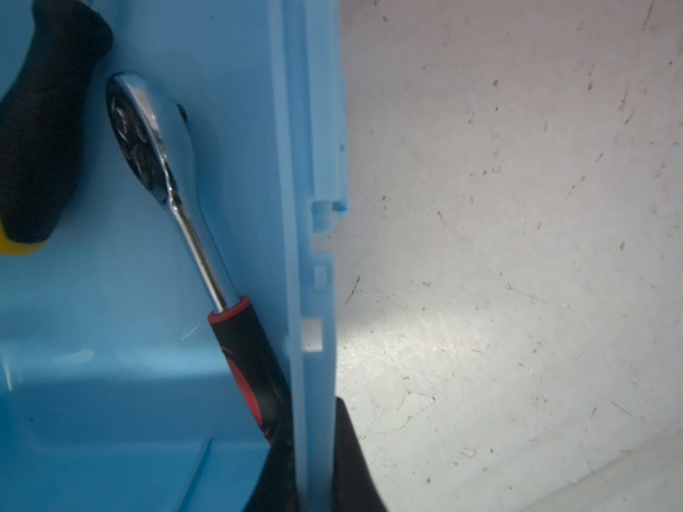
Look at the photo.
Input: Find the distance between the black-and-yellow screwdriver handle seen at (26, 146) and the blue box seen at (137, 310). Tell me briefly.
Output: Roughly 7.0cm in a straight line.
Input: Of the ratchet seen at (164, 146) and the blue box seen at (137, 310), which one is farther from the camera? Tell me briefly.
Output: The blue box is the farther one.
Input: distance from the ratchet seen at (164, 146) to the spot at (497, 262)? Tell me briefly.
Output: About 14.3cm, straight-line.
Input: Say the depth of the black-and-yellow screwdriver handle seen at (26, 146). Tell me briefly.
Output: The camera is 9.3cm from the black-and-yellow screwdriver handle seen at (26, 146).
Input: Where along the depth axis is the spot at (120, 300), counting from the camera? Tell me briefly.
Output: Close to 12.3cm.
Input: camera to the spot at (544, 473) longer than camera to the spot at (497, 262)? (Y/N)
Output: Y
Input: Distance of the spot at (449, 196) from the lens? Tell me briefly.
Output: 12.6cm or so.
